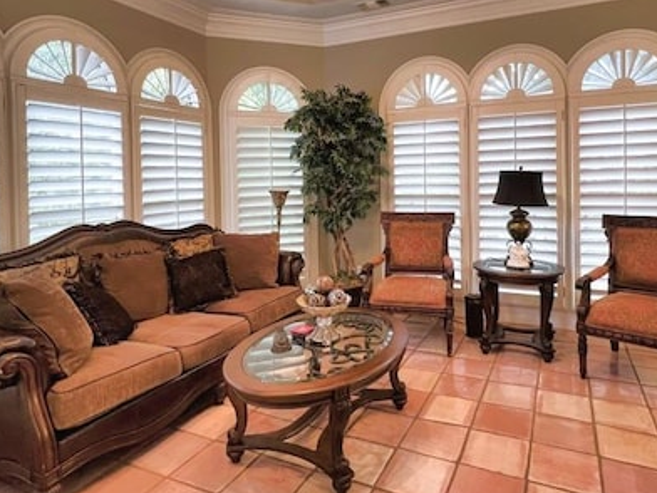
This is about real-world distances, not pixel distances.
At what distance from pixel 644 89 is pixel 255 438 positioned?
374 cm

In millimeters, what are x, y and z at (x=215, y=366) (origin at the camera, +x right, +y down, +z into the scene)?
(-671, 705, 2925)

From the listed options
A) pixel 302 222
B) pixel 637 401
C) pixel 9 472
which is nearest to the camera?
pixel 9 472

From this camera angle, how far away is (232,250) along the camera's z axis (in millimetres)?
3746

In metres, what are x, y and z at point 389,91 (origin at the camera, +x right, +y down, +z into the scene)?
(0.64, -1.60, 4.34)

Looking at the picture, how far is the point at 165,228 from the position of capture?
407 centimetres

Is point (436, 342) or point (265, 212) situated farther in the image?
point (265, 212)

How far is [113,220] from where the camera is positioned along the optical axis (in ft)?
12.1

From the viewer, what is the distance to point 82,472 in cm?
246

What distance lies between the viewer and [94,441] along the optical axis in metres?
2.30

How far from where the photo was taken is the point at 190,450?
260cm

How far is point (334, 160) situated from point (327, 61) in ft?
4.35

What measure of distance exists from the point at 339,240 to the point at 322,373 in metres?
2.46

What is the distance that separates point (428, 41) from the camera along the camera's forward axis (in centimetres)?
409

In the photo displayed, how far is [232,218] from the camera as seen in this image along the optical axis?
4.63 meters

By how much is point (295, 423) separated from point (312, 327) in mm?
491

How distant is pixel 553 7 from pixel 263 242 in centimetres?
324

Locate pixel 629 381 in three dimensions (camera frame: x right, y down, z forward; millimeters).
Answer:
(2037, 894, 2966)

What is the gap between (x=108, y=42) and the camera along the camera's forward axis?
11.4ft

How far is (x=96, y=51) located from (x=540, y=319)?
13.4ft

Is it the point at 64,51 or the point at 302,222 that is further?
the point at 302,222

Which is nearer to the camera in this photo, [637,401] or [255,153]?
[637,401]

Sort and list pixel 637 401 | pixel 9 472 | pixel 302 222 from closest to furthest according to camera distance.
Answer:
pixel 9 472
pixel 637 401
pixel 302 222
